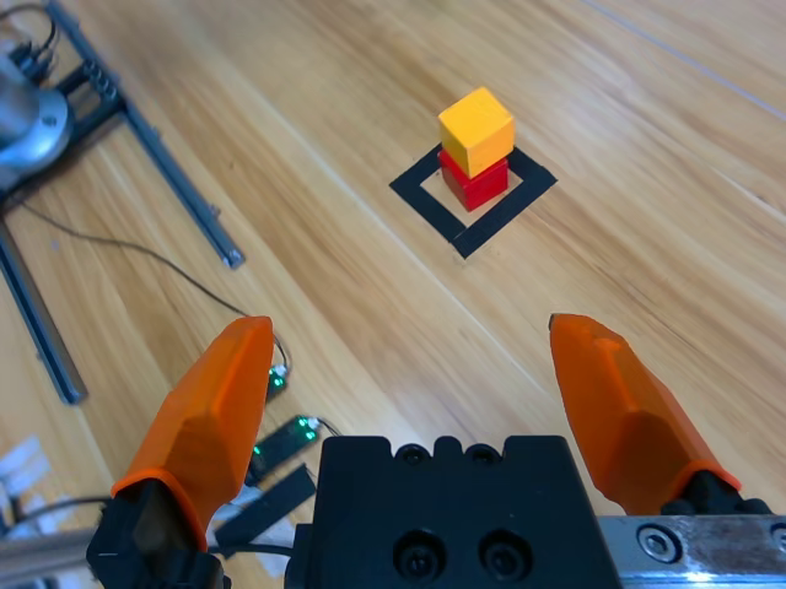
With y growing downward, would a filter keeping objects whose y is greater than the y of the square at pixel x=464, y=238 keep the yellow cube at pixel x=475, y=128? no
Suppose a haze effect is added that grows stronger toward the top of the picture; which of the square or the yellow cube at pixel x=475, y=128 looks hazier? the yellow cube
